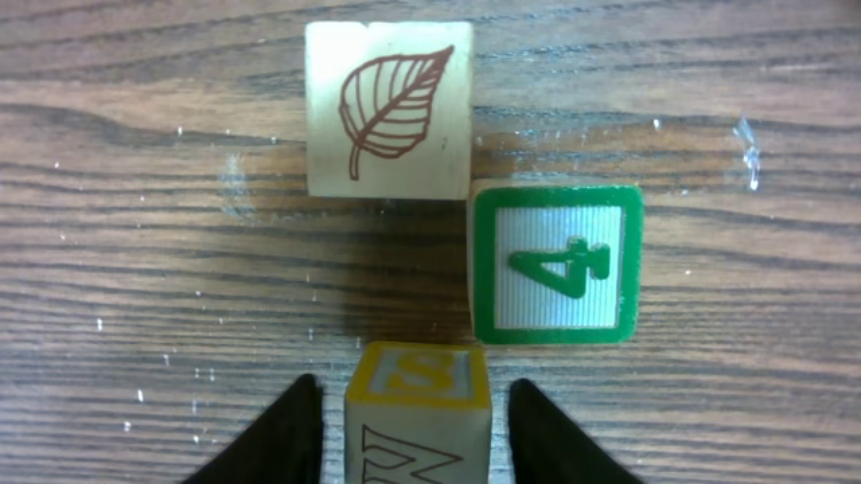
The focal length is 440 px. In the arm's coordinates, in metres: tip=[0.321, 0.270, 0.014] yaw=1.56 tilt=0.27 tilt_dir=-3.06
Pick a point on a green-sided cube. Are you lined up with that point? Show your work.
Green-sided cube: pixel (557, 234)
Where the gripper would land: (425, 400)
Gap right in the picture ≈ 0.024 m
Gap up in the picture ≈ 0.039 m
Picture right, in the arm's axes = (cos(yaw), sin(yaw)) = (cos(1.56), sin(1.56)) = (0.011, 1.000)
Picture up, in the arm's axes = (-sin(yaw), cos(yaw)) = (-1.000, 0.011)
Move = gap right × picture right + gap up × picture up = 0.024 × (0.011, 1.000) + 0.039 × (-1.000, 0.011) = (-0.039, 0.024) m
Target = tip + move = (0.321, 0.270) + (-0.039, 0.024) = (0.282, 0.294) m
Distance to move = √((-0.039)² + 0.024²) = 0.046 m
Lined up (within 0.02 m)? 0.046 ≥ 0.02, so no
